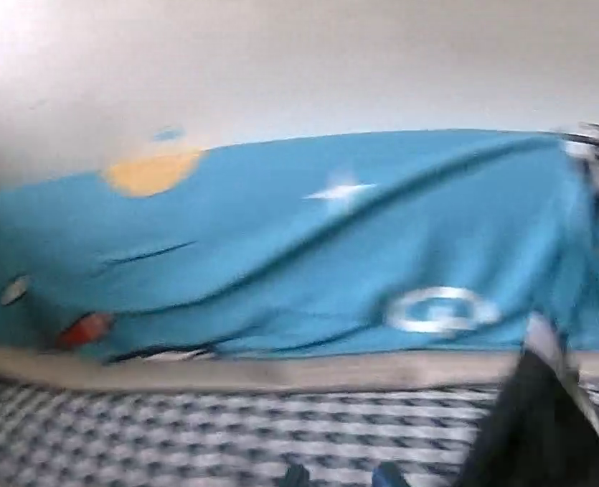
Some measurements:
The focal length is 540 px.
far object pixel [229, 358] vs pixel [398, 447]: pixel [229, 358]
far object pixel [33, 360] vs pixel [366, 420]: pixel [33, 360]
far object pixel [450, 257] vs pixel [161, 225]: pixel [161, 225]
